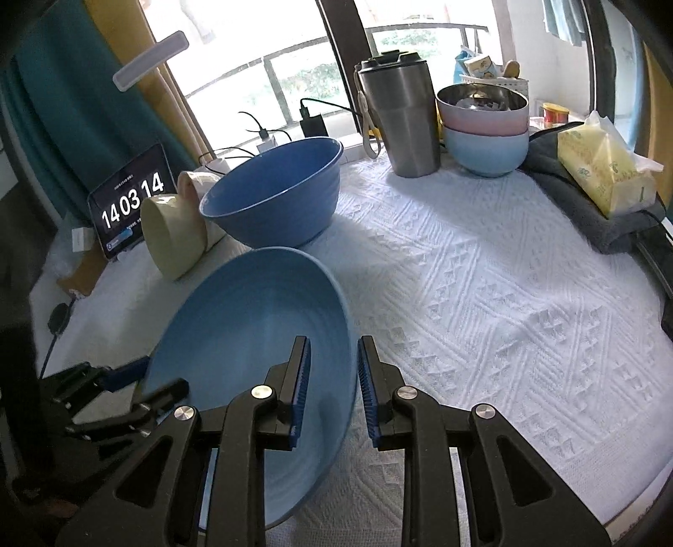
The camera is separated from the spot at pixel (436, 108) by 248 mm.
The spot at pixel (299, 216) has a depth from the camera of 223 mm.
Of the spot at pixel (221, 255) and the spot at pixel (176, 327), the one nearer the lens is the spot at pixel (176, 327).
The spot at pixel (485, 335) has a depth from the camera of 152 mm.
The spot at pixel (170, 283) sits 306 mm from the camera.
